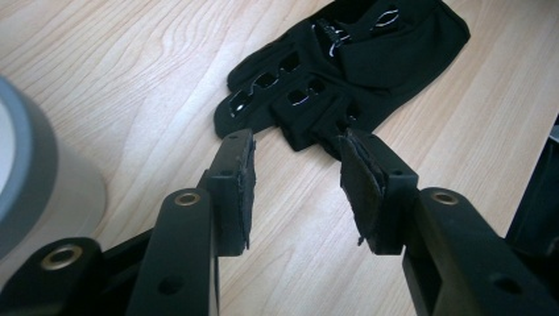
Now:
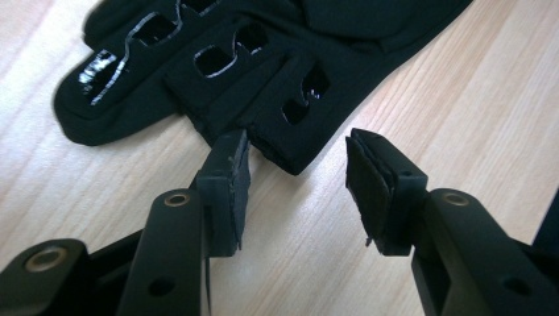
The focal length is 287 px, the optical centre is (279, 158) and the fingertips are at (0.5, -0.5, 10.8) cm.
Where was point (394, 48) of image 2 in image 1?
[399, 93]
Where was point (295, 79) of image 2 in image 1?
[341, 108]
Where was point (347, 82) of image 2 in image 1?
[371, 111]
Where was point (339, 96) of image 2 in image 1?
[367, 120]
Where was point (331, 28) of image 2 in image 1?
[360, 81]
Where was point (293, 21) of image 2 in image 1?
[338, 78]
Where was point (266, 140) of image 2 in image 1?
[326, 141]
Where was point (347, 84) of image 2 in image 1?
[371, 113]
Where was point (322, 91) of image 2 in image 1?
[357, 116]
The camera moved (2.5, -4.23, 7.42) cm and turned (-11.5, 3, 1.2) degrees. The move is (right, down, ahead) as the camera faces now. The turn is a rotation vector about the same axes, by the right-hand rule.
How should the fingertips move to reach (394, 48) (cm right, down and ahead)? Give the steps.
Match in image 1: (399, 93)
Lens distortion: small
With the camera's turn undone = (399, 93) rotated by (11.5, -3, -1.2) degrees = (387, 28)
Parallax in y = 28 - 48 = -20 px
Pixels from centre = 28 - 158 = -130 px
Depth = (focal length * move down - pixels from centre * move ahead) / parallax = (287 * (-4.23) - (-130) * 7.42) / (-20) = (-1214.01 - (-964.6)) / (-20) = -249.41 / (-20) = 12.5 cm
Right of the camera = (x - centre x) * depth / focal length = (394 - 279) * 12.5 / 287 = 5.0 cm
Down from the camera = (y - centre y) * depth / focal length = (48 - 158) * 12.5 / 287 = -4.8 cm
Offset = (right, down, depth) - fingertips = (5.0, -4.8, 12.5) - (0.5, -0.5, 10.8) = (4.5, -4.3, 1.7) cm
Between the fingers? no
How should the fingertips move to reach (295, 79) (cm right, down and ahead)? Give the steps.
Match in image 1: (341, 108)
Lens distortion: small
With the camera's turn undone = (341, 108) rotated by (11.5, -3, -1.2) degrees = (327, 45)
Parallax in y = 45 - 79 = -34 px
Pixels from centre = 45 - 158 = -113 px
Depth = (focal length * move down - pixels from centre * move ahead) / parallax = (287 * (-4.23) - (-113) * 7.42) / (-34) = (-1214.01 - (-838.46)) / (-34) = -375.55 / (-34) = 11.0 cm
Right of the camera = (x - centre x) * depth / focal length = (295 - 279) * 11.0 / 287 = 0.6 cm
Down from the camera = (y - centre y) * depth / focal length = (79 - 158) * 11.0 / 287 = -3.0 cm
Offset = (right, down, depth) - fingertips = (0.6, -3.0, 11.0) - (0.5, -0.5, 10.8) = (0.1, -2.5, 0.2) cm
Between the fingers? no
